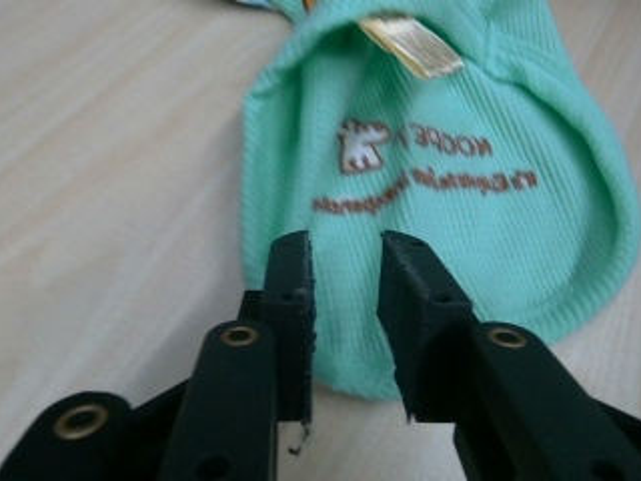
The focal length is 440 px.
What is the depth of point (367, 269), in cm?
13.1
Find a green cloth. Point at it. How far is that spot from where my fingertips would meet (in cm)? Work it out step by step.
Where the fingertips would meet: pixel (345, 269), depth ≈ 11.4 cm
Green cloth: pixel (469, 159), depth ≈ 15.8 cm
Forward = object depth - fingertip depth = 15.8 - 11.4 = 4.4 cm
Right of the fingertips ≈ 4.9 cm
Down from the fingertips ≈ -3.7 cm
Distance = sqrt(forward^2 + right^2 + down^2) = sqrt(4.4^2 + 4.9^2 + (-3.7)^2) = 7.6 cm
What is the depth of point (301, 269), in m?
0.087
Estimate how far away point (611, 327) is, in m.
0.145
